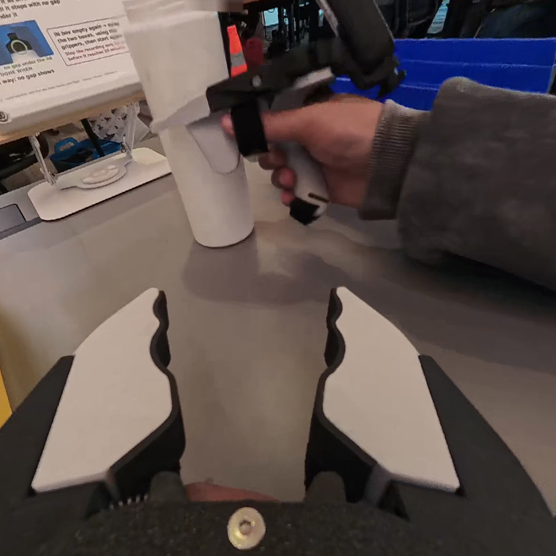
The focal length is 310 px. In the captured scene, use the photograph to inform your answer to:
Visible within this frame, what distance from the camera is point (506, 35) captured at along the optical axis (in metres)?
1.604

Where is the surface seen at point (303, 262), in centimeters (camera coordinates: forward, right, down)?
(31.5, 2.2, -1.3)

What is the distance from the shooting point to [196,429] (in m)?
0.191

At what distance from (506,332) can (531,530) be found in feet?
0.721

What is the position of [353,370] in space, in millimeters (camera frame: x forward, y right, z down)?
(84, 20, 25)

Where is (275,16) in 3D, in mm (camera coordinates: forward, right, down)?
(5277, -99, -3960)

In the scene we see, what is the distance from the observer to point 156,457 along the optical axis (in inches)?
2.45

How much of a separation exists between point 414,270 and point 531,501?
25.3 centimetres

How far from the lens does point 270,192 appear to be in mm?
433

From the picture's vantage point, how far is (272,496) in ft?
0.527

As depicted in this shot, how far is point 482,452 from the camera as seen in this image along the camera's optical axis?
0.212ft

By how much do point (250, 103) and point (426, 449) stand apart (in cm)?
24.4

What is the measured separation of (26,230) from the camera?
419 millimetres

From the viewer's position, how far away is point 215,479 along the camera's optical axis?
6.63 inches

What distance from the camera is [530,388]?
0.203 metres

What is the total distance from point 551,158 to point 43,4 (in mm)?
521
